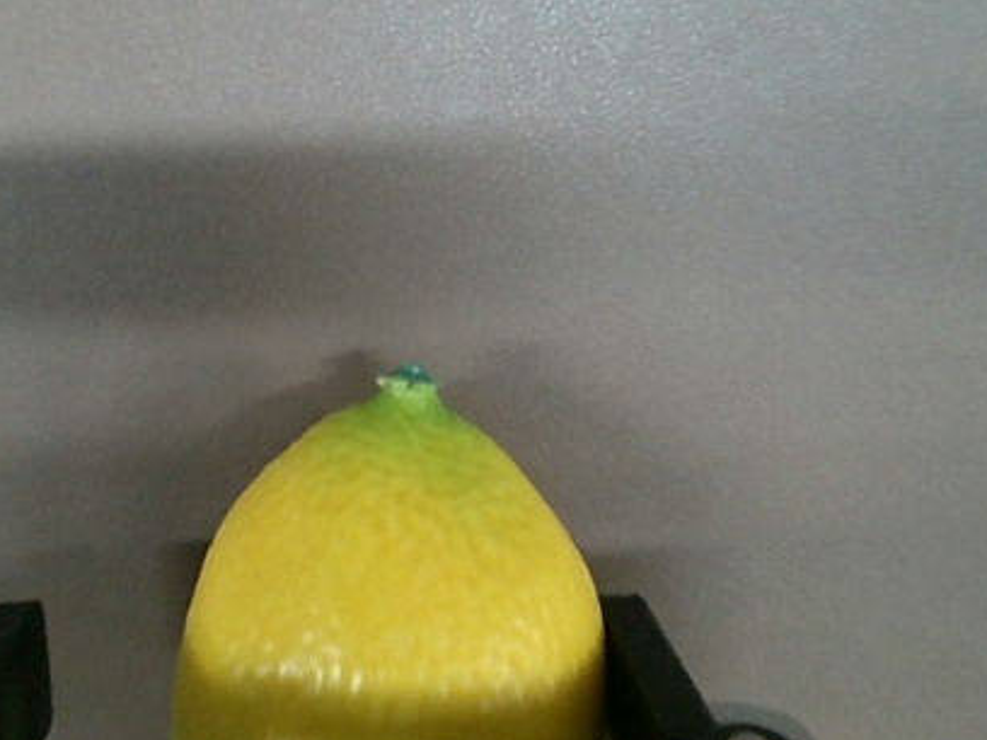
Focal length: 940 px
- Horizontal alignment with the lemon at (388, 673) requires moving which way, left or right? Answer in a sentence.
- I'm going with right.
